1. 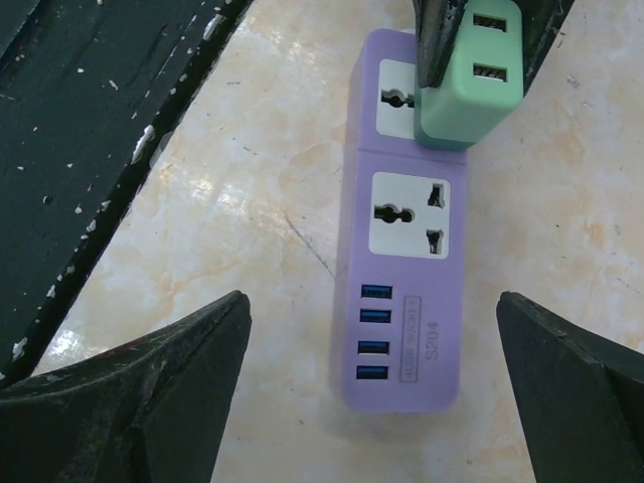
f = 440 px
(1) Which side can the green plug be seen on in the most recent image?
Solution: right
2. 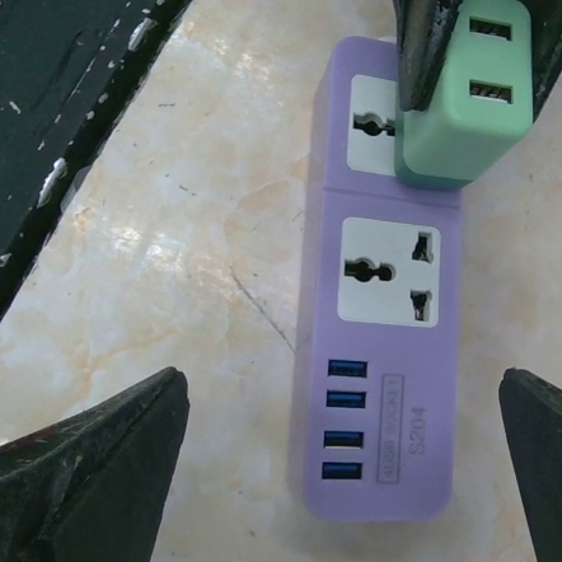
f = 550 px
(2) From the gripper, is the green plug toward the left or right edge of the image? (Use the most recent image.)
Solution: right
